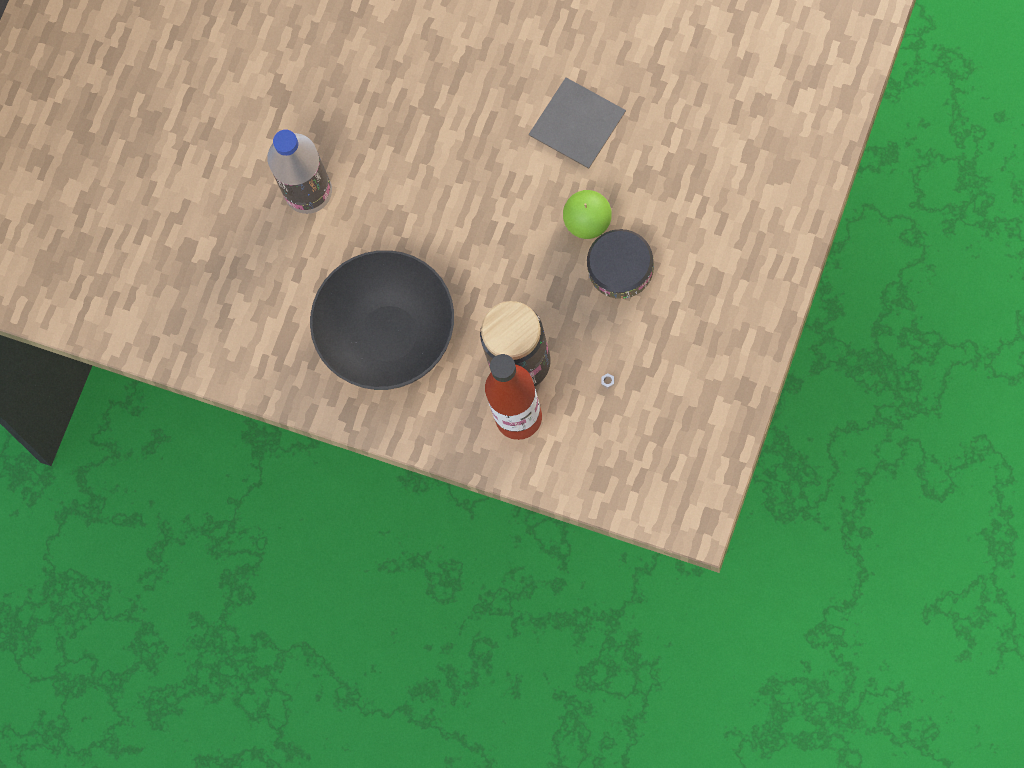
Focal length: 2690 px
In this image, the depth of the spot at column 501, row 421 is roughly 11.0 ft.
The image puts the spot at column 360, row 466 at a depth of 14.3 ft.
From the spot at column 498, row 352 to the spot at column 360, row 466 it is 3.6 ft.
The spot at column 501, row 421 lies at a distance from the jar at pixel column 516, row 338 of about 0.4 ft.
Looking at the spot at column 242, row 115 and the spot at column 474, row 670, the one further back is the spot at column 474, row 670.
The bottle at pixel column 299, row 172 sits 11.1 ft from the camera.
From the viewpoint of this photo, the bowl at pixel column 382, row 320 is 11.4 ft away.
